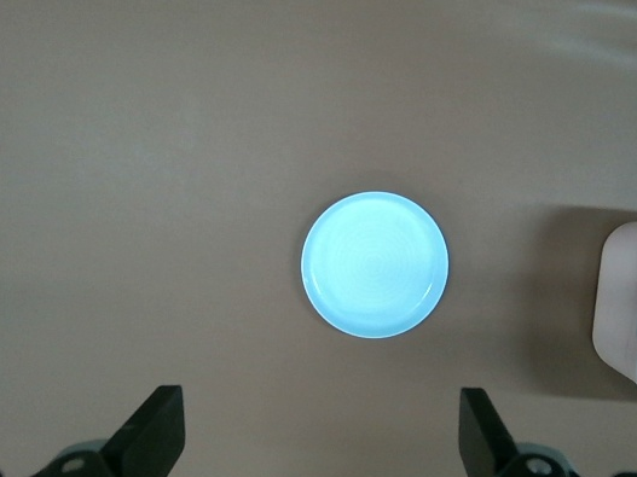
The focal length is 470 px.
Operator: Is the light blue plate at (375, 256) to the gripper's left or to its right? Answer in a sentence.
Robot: To center on the light blue plate, the arm must translate right.
